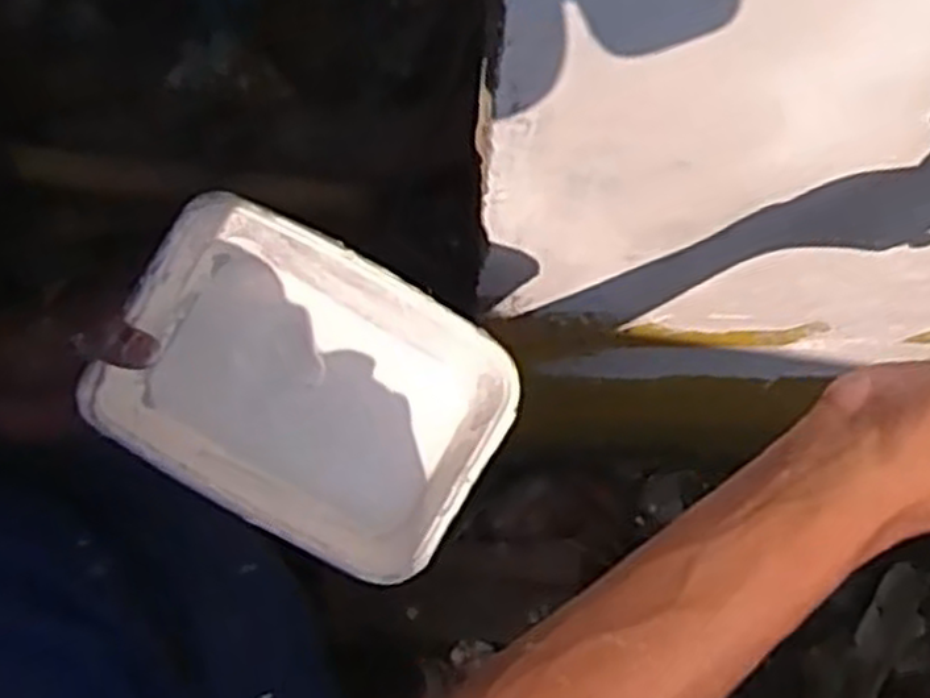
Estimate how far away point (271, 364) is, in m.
0.45
